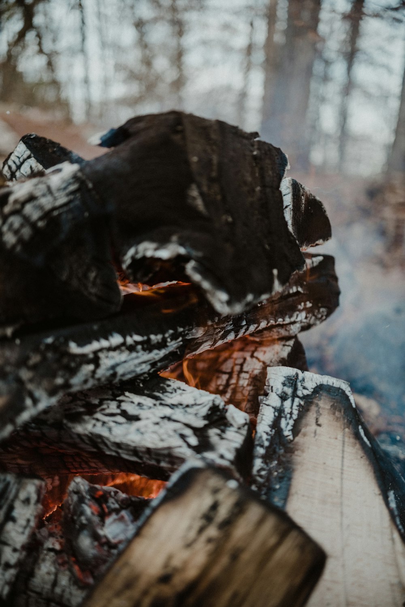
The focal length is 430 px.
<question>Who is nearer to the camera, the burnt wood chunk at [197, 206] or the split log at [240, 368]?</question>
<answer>the burnt wood chunk</answer>
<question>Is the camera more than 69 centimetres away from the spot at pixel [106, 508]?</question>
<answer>no</answer>
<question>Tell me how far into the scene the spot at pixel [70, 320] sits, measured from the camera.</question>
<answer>32.2 centimetres</answer>
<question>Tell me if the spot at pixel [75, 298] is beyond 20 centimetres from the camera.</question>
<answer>yes</answer>
